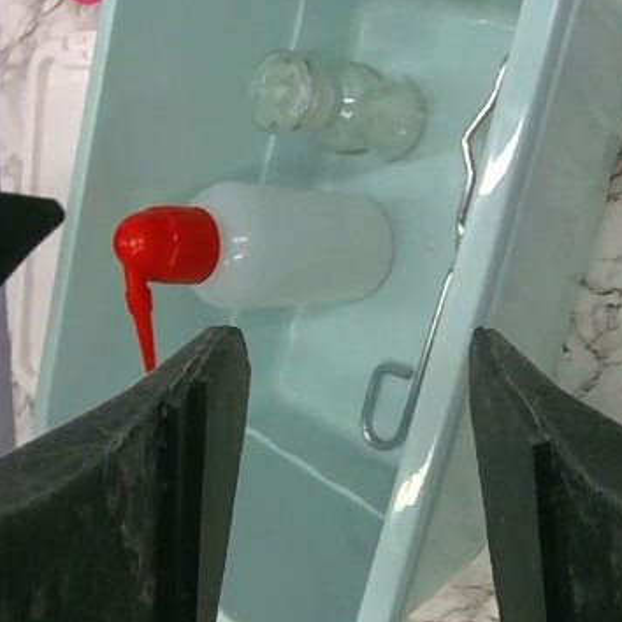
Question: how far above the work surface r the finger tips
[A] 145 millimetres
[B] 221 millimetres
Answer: [B]

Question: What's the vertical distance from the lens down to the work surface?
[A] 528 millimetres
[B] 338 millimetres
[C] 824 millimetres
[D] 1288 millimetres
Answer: [B]

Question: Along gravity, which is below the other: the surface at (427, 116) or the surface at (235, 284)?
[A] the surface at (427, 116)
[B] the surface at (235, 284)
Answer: [A]

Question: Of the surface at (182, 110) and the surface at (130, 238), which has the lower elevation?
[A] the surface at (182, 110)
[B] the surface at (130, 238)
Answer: [A]

